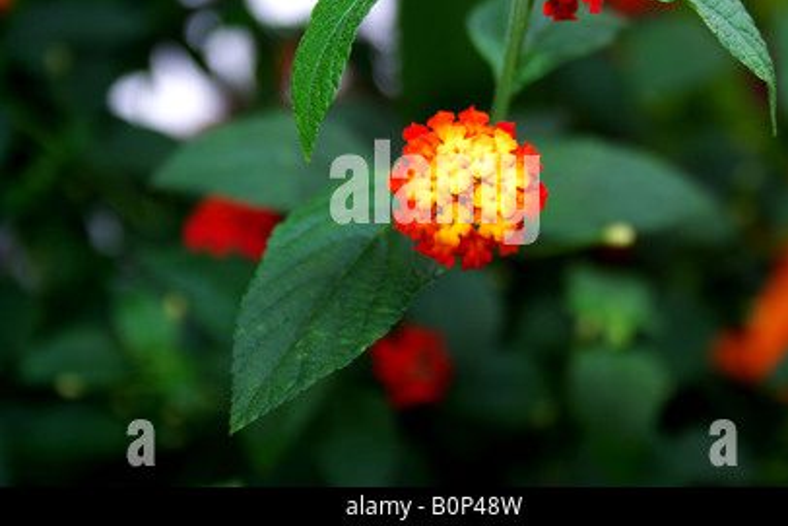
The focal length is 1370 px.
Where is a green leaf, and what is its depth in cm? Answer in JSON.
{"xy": [319, 303], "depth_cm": 27.6}
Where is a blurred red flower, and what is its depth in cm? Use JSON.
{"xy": [229, 228], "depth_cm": 45.8}
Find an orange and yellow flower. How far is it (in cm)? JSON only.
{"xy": [466, 189], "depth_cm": 26.1}
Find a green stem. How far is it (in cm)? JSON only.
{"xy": [513, 45], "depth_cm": 28.5}
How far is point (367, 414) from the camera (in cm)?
41.1
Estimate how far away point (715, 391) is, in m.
0.51
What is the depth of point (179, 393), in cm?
42.3
